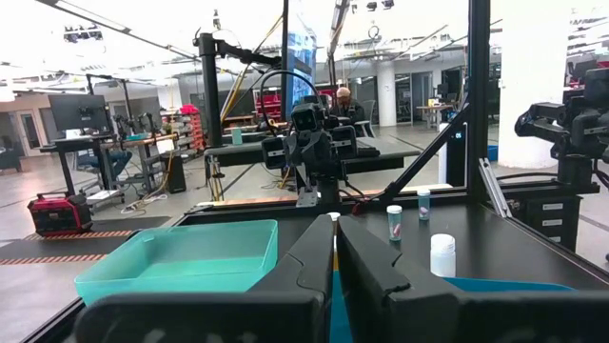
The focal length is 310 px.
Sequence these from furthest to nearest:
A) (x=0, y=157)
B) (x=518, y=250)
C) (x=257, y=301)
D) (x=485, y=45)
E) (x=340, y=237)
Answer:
(x=0, y=157)
(x=485, y=45)
(x=518, y=250)
(x=340, y=237)
(x=257, y=301)

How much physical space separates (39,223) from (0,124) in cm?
215.5

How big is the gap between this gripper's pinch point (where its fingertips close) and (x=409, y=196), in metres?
0.577

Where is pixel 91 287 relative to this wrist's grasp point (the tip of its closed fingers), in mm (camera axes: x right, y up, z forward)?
(-296, -131, 295)

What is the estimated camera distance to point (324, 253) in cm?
7.5

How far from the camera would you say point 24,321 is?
149.7 cm

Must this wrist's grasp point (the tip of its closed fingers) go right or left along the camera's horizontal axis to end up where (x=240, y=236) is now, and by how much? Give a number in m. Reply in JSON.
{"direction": "left", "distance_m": 0.122}

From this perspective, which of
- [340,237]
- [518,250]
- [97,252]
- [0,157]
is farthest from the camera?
[0,157]

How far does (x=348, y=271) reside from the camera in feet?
0.276

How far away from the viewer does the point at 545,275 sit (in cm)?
39.3

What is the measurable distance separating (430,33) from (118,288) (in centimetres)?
398.2

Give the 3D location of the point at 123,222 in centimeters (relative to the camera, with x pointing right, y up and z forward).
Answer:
(-161.5, -42.3, 268.5)

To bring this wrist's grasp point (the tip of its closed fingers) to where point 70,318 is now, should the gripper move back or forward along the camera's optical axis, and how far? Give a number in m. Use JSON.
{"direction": "forward", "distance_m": 0.276}

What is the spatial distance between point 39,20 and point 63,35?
0.877 feet

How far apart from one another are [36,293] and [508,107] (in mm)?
4197

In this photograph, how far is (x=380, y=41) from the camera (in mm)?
3557

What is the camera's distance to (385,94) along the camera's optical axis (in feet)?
11.909

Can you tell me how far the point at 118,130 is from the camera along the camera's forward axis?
3.643 meters

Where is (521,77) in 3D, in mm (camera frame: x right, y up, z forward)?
(2185, 982, 3102)

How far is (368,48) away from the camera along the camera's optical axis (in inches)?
140.77

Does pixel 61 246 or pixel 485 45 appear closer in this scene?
pixel 485 45

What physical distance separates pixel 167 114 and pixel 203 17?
4.086 ft

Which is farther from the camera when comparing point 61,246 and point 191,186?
point 191,186

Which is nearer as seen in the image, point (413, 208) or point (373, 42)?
point (413, 208)

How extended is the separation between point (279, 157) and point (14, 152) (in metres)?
5.037

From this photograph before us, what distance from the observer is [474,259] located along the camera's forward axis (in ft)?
1.458

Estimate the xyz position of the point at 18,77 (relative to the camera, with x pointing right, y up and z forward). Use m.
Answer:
(-3.591, 1.200, 3.798)
